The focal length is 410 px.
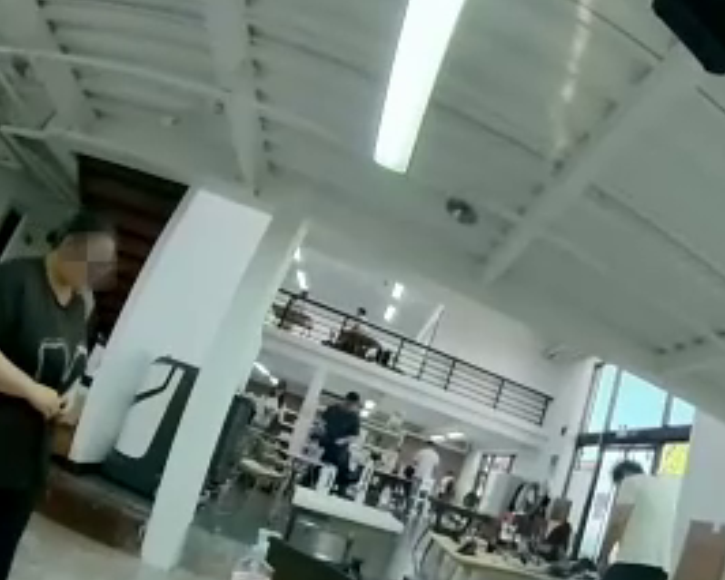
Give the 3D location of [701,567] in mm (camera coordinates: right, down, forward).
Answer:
(3487, 2774, 2643)

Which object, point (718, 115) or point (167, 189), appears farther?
point (167, 189)

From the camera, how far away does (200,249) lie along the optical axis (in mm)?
3408

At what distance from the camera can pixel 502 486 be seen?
3.521 metres

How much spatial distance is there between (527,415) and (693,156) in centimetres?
309.0

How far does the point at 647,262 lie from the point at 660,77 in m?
1.340

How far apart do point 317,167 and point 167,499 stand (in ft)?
7.779

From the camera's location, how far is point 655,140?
1.620 meters

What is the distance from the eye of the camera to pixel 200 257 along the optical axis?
3.393 meters

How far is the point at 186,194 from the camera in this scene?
3466mm

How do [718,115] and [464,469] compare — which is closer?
[718,115]

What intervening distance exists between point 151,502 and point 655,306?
3.901m

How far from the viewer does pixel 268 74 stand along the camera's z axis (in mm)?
2477

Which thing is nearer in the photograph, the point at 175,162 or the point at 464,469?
the point at 175,162

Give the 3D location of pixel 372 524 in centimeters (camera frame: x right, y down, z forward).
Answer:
(-0.6, 135.1, 219.3)

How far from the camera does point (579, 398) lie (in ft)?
13.059

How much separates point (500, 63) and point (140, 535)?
3262 mm

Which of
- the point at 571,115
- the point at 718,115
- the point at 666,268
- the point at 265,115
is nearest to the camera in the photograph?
the point at 718,115

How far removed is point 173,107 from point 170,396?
6.617 feet

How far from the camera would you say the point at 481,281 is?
3.146 m

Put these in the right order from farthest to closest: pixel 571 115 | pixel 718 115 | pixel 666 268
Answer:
pixel 666 268 → pixel 571 115 → pixel 718 115

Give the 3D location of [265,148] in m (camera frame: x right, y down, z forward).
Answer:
(-0.688, -0.998, 3.107)

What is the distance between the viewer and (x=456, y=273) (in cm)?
316.2
